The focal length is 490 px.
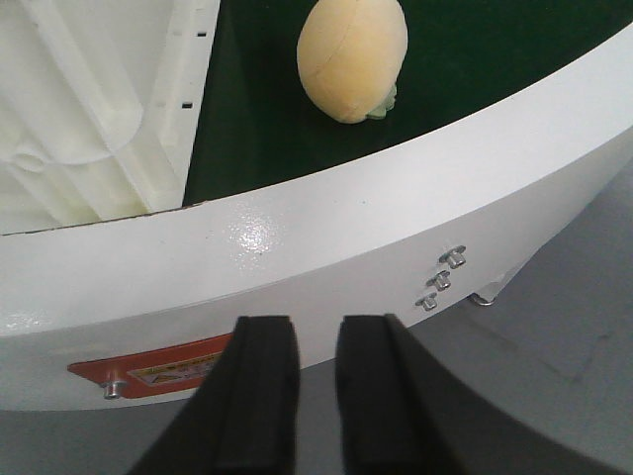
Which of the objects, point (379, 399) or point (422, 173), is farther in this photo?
point (422, 173)

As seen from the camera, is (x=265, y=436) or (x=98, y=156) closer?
(x=265, y=436)

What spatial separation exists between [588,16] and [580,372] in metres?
0.93

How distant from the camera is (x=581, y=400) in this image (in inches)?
42.52

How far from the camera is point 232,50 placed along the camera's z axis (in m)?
0.41

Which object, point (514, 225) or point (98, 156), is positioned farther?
point (514, 225)

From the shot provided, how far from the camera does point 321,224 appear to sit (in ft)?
0.83

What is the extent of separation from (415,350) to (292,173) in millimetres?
249

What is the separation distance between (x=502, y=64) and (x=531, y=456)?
0.39 meters

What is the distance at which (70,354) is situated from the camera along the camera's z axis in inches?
9.59

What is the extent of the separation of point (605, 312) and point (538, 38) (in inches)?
38.96

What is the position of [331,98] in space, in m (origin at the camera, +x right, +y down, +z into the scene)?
(0.010, -0.082, 0.325)

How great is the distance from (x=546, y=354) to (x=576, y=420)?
142 mm

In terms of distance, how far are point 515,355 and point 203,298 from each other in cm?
105.9

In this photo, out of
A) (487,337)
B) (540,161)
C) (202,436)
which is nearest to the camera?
(202,436)

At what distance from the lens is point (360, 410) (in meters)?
0.08

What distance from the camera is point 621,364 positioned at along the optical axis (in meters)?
1.11

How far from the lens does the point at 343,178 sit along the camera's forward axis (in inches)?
10.61

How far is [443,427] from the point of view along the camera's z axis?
0.221 feet

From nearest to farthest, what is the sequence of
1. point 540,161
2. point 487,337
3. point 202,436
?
point 202,436, point 540,161, point 487,337

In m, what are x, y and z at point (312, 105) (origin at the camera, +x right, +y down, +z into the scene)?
(-0.004, -0.089, 0.373)

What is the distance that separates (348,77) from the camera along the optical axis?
0.31 meters

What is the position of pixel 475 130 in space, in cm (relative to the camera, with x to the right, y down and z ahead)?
(9.5, -5.5, 29.5)
